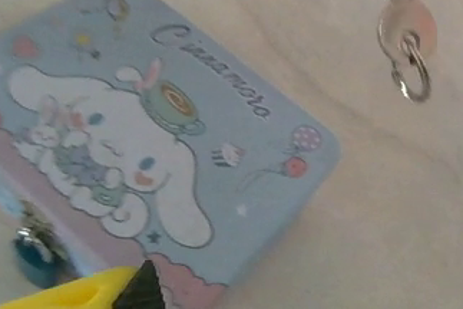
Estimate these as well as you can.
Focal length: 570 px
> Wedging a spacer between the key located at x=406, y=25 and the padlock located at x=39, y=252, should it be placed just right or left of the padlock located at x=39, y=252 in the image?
right
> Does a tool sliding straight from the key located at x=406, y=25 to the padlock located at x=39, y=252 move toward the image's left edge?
yes
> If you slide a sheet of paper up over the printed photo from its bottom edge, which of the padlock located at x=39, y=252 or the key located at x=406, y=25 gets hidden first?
the padlock
